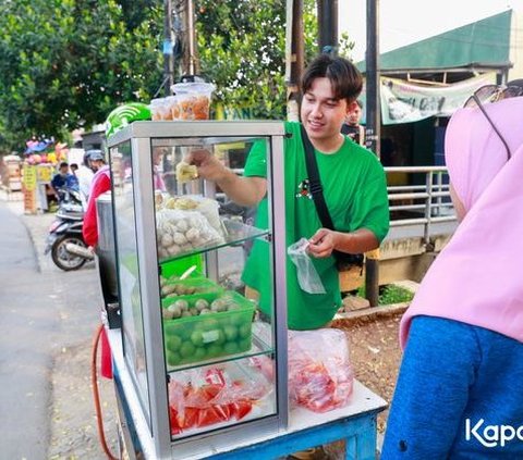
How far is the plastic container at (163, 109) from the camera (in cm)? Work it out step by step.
Edges: (168, 96), (168, 120)
Physical size ≈ 7.0 cm
Size in the image = 120 − 96 = 24 px
Focal length ≈ 480 px
Depth = focal length × physical size ÷ size in the image = 480 × 7.0 ÷ 24 = 140.0 cm
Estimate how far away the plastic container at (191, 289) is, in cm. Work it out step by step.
Edges: (161, 292), (223, 288)
Physical size ≈ 17.9 cm
Size in the image = √((223 − 161)² + (292 − 288)²) = 62 px
Depth = focal length × physical size ÷ size in the image = 480 × 17.9 ÷ 62 = 138.6 cm
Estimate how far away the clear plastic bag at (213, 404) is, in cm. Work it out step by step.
Edges: (168, 408), (271, 384)
Physical size ≈ 27.6 cm
Size in the image = √((271 − 168)² + (408 − 384)²) = 106 px
Depth = focal length × physical size ÷ size in the image = 480 × 27.6 ÷ 106 = 125.0 cm
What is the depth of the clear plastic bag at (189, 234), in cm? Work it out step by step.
Edges: (156, 235), (223, 235)
Physical size ≈ 16.6 cm
Size in the image = 223 − 156 = 67 px
Depth = focal length × physical size ÷ size in the image = 480 × 16.6 ÷ 67 = 118.9 cm
